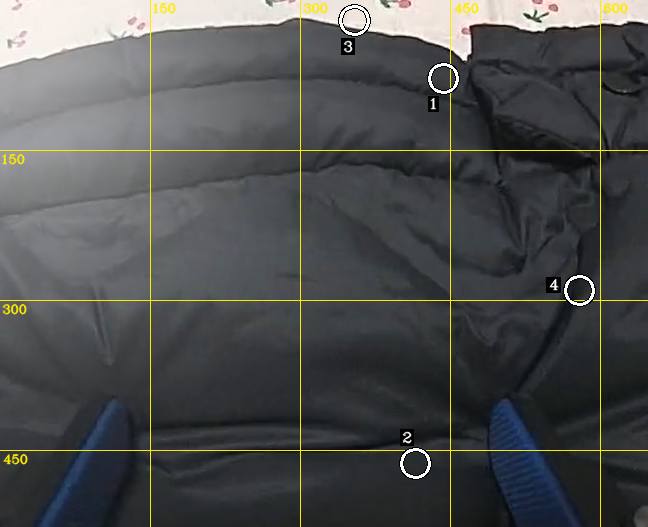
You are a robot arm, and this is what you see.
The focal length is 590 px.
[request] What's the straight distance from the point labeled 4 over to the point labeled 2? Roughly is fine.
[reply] About 49 mm.
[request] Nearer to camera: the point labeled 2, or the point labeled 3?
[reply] The point labeled 2.
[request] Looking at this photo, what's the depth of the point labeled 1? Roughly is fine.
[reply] About 149 mm.
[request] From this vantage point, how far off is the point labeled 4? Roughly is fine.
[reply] About 116 mm.
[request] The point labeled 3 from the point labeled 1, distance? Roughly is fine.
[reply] About 70 mm.
